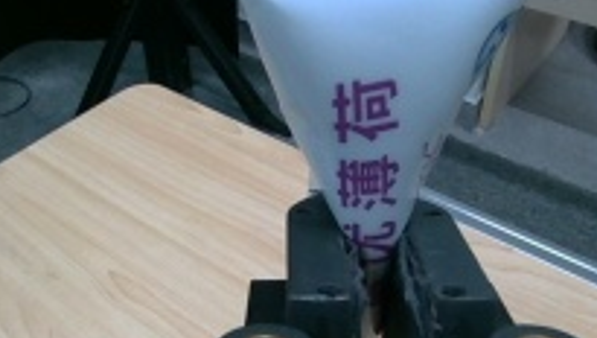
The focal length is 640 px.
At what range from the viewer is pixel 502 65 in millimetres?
1414

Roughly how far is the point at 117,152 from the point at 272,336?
47.7 cm

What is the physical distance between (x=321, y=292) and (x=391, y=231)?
18 mm

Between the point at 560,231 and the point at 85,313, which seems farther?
the point at 560,231

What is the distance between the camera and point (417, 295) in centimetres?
8.2

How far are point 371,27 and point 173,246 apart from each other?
387 mm

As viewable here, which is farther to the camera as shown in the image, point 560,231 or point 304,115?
point 560,231

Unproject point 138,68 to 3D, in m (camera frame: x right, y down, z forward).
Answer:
(-0.462, -0.289, 1.859)

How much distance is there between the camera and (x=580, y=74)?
169.9cm

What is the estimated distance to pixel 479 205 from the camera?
132.7 centimetres

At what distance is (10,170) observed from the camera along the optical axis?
50.8 centimetres

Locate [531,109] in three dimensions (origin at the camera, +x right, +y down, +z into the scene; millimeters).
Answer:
(582, -148, 1579)

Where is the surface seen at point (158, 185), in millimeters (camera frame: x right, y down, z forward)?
(-108, 13, 494)

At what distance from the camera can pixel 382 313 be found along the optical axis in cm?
9.5

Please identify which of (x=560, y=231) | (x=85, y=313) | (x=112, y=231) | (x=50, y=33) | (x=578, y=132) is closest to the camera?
(x=85, y=313)

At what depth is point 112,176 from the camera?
502 mm

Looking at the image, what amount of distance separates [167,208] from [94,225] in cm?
5.3

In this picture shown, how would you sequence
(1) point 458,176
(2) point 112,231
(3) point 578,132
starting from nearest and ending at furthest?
(2) point 112,231, (1) point 458,176, (3) point 578,132

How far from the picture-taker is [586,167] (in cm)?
141.1

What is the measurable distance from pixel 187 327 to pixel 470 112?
1209 mm

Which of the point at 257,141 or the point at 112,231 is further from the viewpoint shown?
the point at 257,141

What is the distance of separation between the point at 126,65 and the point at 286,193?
150.2cm

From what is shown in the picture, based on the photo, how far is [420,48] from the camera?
7.7 cm
